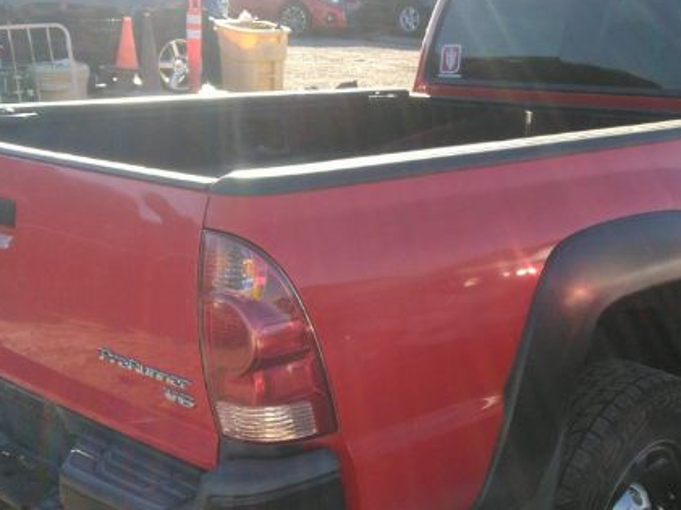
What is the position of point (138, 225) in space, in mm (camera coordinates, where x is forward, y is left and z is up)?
(2022, 402, 58)

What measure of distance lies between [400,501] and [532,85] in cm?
229

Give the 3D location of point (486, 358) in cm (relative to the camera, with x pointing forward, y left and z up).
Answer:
(211, -32, -23)

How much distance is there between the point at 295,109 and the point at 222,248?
2.20 meters

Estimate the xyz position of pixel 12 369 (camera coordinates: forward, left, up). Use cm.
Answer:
(252, 81, -29)

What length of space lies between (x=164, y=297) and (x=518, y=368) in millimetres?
792

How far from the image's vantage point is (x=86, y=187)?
2155 mm

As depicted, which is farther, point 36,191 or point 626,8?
point 626,8

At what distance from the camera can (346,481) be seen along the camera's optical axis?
1.95 meters

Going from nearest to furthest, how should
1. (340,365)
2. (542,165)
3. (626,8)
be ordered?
1. (340,365)
2. (542,165)
3. (626,8)

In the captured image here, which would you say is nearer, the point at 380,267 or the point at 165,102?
the point at 380,267

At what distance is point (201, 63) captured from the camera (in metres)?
10.9

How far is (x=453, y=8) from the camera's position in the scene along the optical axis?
13.9 feet

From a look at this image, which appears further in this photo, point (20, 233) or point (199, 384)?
point (20, 233)

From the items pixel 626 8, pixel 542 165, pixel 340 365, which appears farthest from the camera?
pixel 626 8

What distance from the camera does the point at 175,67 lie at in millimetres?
10961

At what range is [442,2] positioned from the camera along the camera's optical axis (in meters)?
4.29

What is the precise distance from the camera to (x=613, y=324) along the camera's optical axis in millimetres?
2829

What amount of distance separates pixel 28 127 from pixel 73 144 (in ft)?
0.52

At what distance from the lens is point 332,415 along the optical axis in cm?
192

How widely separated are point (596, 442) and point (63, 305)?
4.28 feet

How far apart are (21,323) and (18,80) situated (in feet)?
21.4

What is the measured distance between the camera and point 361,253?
1908 mm
